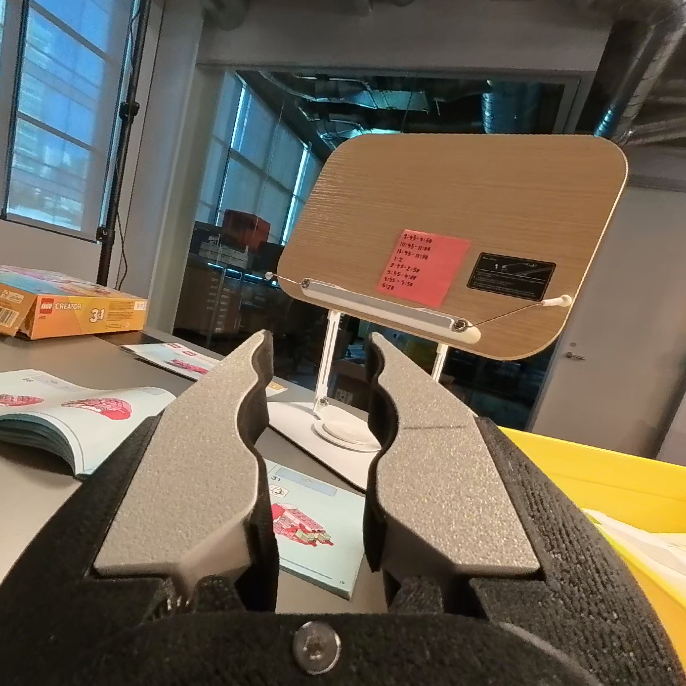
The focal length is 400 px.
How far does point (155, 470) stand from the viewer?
7.6cm

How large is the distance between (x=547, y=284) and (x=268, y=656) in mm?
395

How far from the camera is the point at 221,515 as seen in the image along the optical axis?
0.07 m

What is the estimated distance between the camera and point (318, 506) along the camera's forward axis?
0.996ft

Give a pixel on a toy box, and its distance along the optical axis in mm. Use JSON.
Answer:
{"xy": [41, 302], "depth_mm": 489}

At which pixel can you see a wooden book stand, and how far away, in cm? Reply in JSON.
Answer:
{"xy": [462, 225], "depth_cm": 43.7}

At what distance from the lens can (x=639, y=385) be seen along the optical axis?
3466 millimetres

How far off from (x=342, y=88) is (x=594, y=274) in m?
2.76

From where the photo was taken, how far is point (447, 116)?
4.12 metres

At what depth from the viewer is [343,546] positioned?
261mm

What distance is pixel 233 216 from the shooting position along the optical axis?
4268 mm

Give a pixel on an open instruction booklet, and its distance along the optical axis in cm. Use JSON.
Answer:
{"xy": [51, 410], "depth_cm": 26.8}

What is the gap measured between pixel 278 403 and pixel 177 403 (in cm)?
44.1

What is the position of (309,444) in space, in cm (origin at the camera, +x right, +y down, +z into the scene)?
(-3.9, 10.9, 41.3)

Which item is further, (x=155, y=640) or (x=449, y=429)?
(x=449, y=429)

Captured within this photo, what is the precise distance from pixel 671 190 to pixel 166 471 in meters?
4.39

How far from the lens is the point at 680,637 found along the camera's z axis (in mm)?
118

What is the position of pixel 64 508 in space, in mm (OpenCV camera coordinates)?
(-51, 30, 68)
